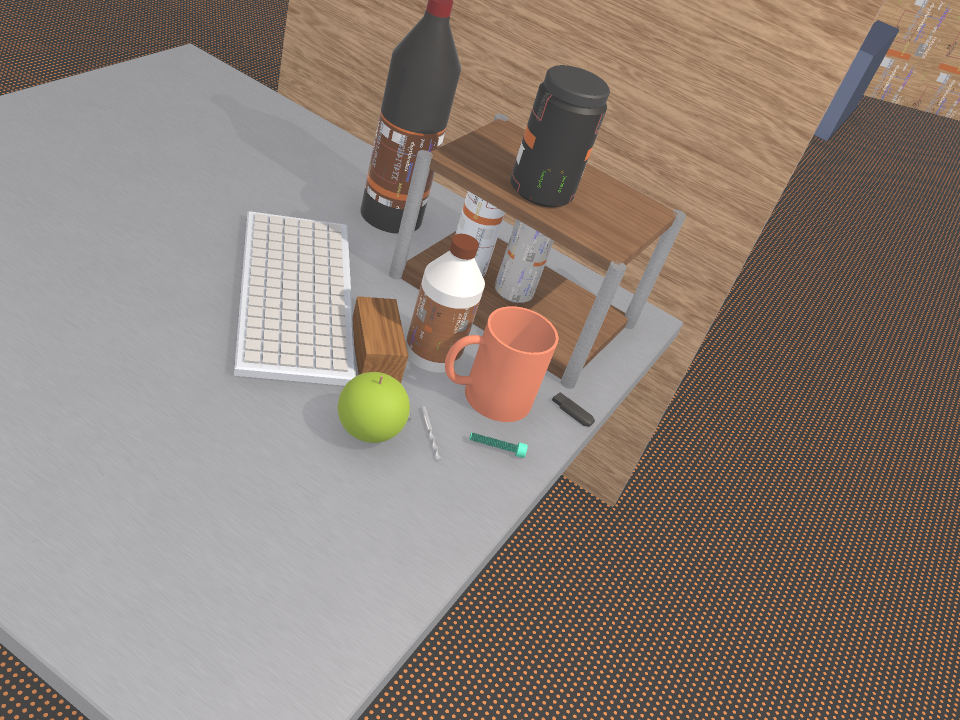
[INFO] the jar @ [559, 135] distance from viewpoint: 1.016 m
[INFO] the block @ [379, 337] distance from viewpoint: 1.044 m
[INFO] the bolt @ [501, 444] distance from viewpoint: 1.015 m
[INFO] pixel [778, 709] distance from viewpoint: 1.620 m
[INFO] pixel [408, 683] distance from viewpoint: 1.478 m
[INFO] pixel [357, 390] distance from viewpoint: 0.945 m
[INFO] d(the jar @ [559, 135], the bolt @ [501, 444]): 0.341 m
